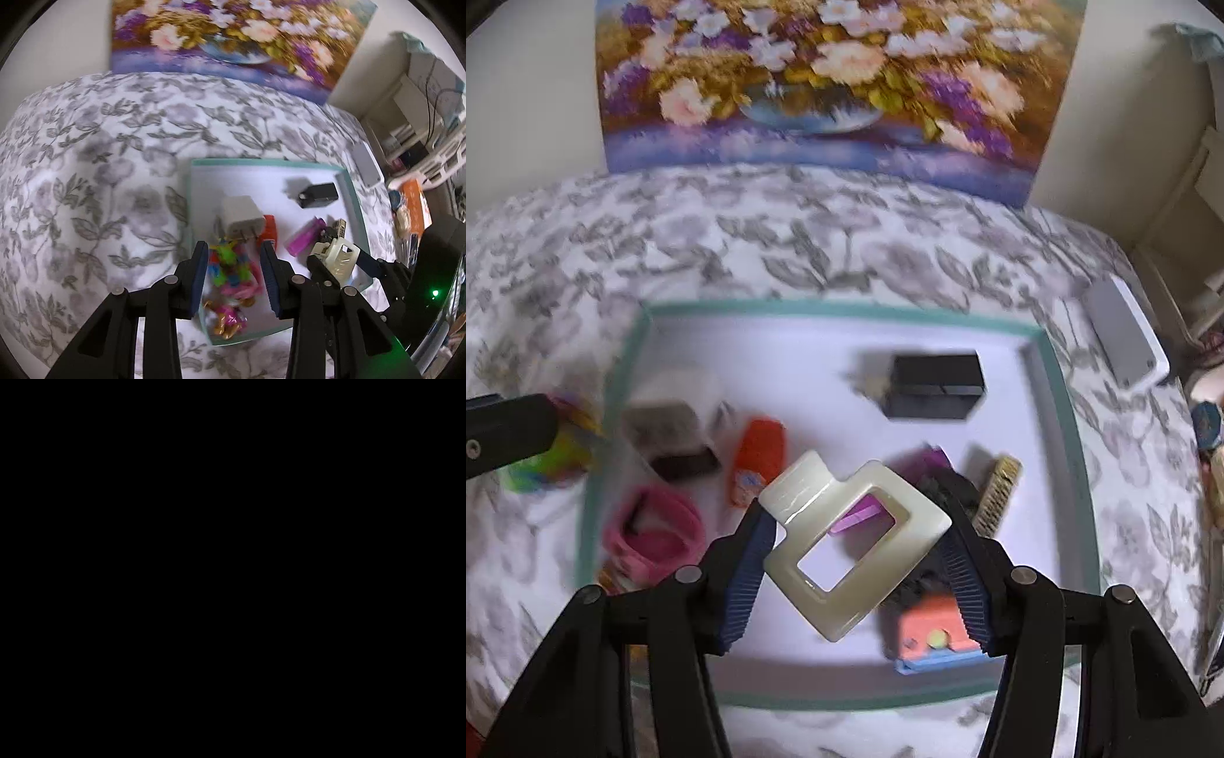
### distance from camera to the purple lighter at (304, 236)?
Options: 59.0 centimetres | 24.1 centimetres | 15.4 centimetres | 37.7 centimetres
24.1 centimetres

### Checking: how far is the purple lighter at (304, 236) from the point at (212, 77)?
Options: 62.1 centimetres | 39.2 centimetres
39.2 centimetres

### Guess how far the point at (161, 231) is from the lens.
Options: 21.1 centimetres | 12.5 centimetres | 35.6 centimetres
21.1 centimetres

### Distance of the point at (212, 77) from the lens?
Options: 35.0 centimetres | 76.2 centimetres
35.0 centimetres

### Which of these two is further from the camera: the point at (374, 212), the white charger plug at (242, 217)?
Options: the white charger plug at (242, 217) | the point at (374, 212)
the point at (374, 212)

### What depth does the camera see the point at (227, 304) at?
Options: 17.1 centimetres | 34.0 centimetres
17.1 centimetres

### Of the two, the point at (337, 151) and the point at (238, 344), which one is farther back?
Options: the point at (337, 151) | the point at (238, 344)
the point at (337, 151)

